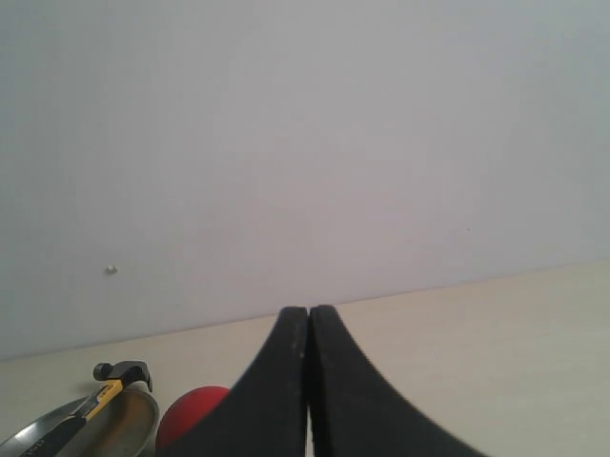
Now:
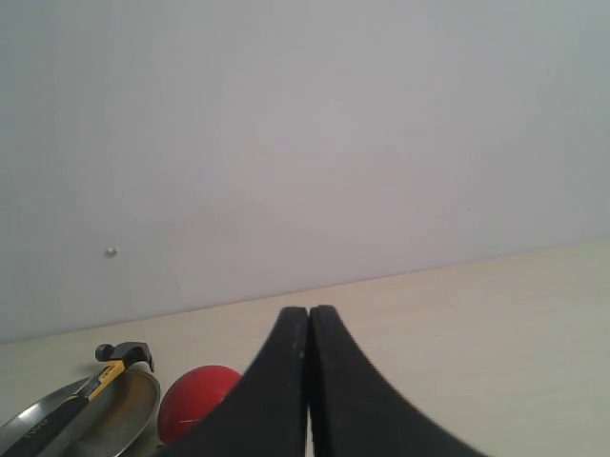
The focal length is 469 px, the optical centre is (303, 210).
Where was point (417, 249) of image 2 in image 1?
[417, 268]
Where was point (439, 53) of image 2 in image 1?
[437, 76]
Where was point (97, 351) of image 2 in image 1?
[95, 370]
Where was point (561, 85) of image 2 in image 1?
[557, 107]
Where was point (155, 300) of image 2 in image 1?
[154, 318]
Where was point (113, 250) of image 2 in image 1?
[113, 268]
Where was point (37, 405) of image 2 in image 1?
[34, 425]
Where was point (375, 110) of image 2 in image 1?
[374, 131]
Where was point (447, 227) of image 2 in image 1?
[446, 246]
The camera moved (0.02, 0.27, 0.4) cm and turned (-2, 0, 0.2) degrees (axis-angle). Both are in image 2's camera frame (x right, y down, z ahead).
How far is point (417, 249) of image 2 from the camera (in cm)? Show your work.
Same point in image 1: (417, 268)
Lens distortion: small
With the camera's turn undone = (417, 268) rotated by (2, 0, -0.2) degrees = (417, 251)
Shift in y = 251 − 249 = 2 px, too small to triangulate
Estimated depth ≈ 66.4 cm
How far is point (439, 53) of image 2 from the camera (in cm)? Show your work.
Same point in image 1: (437, 76)
Lens distortion: small
With the camera's turn undone = (437, 76) rotated by (2, 0, -0.2) degrees = (438, 58)
Shift in y = 58 − 53 = 5 px, too small to triangulate
Estimated depth ≈ 56.5 cm
